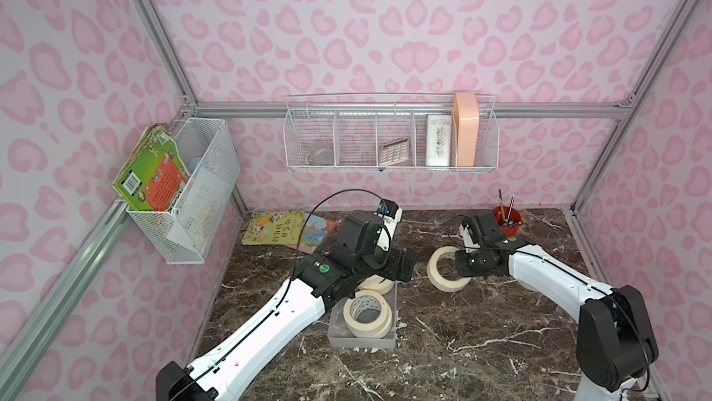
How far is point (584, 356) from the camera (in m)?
0.52
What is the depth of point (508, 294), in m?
1.02
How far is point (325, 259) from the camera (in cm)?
55.2
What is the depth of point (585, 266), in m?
1.08
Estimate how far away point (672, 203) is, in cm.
87.2
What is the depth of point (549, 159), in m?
1.13
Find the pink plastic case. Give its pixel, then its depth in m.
(465, 104), 0.841 m
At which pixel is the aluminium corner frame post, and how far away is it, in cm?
(575, 213), 125.8 cm
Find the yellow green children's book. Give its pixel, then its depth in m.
(267, 227), 1.182 m
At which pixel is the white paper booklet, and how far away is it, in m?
(193, 232), 0.746 m
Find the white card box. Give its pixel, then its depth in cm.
(438, 126), 93.7 cm
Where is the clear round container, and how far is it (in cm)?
(319, 157), 95.3 cm
